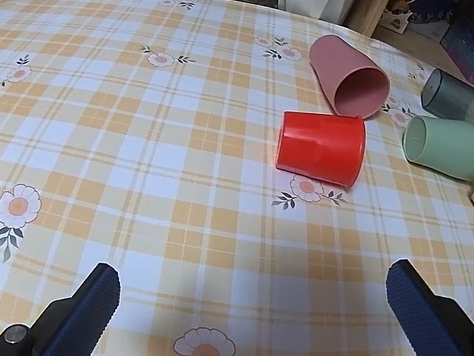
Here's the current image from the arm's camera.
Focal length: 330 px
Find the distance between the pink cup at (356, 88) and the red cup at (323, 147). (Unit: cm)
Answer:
Best guess: 16.6 centimetres.
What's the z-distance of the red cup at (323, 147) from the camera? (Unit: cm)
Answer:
Approximately 25.7 centimetres.
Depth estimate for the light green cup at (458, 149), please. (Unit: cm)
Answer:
Maybe 31.5 centimetres.
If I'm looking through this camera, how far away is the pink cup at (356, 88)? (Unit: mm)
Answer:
It's 384 millimetres away.
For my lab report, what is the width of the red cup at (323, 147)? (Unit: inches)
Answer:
I'd put it at 2.7 inches.
